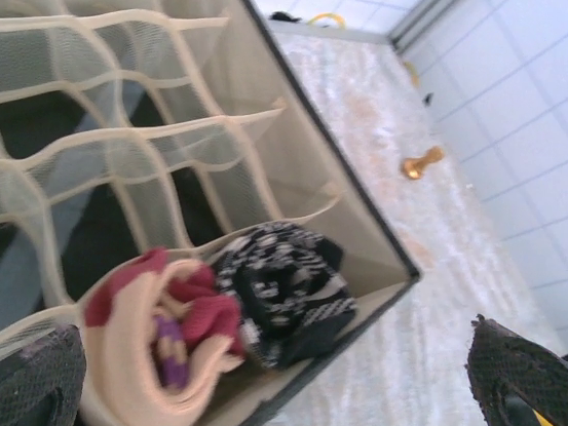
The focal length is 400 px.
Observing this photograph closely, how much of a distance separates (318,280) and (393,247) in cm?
5.9

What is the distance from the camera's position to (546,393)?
0.071 meters

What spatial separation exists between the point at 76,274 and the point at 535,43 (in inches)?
24.57

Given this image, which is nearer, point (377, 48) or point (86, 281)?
point (86, 281)

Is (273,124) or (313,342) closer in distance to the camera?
(313,342)

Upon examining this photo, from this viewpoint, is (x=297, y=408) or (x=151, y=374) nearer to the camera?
(x=151, y=374)

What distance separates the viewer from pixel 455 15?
0.623 meters

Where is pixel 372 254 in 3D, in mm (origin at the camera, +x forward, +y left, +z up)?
(282, -61, -28)

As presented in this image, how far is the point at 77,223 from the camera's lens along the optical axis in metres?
0.269

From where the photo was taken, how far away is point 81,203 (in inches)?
10.83

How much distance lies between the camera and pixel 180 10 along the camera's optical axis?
328 millimetres

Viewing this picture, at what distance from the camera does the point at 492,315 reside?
470 mm

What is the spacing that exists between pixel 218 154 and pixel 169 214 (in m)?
0.062

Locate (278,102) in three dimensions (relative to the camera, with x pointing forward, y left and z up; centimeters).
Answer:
(30.0, 0.4, 8.3)

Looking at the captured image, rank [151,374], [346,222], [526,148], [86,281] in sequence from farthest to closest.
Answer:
[526,148] → [346,222] → [86,281] → [151,374]

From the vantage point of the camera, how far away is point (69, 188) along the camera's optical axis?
26.4 cm

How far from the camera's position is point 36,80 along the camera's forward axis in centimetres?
26.8

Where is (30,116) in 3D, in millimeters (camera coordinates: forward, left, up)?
(277, 180, 69)

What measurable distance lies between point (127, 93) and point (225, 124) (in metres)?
0.116

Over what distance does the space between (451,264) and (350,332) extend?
29.1cm

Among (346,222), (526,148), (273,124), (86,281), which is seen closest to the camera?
(86,281)

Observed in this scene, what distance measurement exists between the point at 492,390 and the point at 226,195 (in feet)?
0.796

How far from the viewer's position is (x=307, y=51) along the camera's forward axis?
49.8 cm
